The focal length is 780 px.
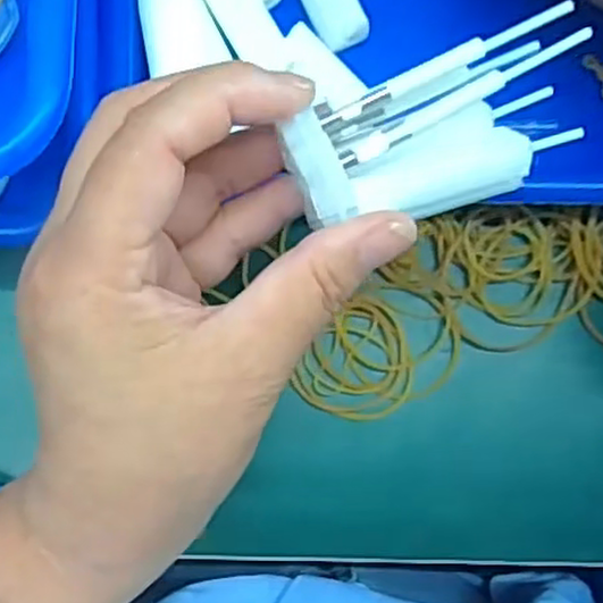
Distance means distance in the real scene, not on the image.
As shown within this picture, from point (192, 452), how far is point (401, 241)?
2.90 inches

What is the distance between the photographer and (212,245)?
0.232 metres

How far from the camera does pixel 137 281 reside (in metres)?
0.180

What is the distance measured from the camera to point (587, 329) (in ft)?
1.086

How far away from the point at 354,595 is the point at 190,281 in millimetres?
146

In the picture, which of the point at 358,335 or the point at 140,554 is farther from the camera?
the point at 358,335

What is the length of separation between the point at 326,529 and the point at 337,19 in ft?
0.658

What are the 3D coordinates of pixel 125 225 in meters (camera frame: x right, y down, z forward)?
(-0.041, -0.017, 0.177)

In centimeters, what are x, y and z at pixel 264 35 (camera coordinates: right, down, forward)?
(-1.6, -10.0, 30.9)

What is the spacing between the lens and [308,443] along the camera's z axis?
310mm

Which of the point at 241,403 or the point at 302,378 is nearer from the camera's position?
the point at 241,403

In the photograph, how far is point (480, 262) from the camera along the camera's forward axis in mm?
323

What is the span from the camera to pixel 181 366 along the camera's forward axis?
18.6 cm

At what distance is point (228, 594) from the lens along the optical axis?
29.7 centimetres

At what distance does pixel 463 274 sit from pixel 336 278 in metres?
0.135

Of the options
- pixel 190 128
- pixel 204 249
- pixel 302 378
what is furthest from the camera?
pixel 302 378

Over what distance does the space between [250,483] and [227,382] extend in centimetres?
12.8

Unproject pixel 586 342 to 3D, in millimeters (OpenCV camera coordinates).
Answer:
(112, 18, 332)

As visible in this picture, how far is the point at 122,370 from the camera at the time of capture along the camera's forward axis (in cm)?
18.0

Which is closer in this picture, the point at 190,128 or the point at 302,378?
the point at 190,128

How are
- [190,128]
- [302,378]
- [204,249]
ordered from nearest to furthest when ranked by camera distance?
[190,128] → [204,249] → [302,378]

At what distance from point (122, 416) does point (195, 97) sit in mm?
77

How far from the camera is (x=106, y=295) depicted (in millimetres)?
177
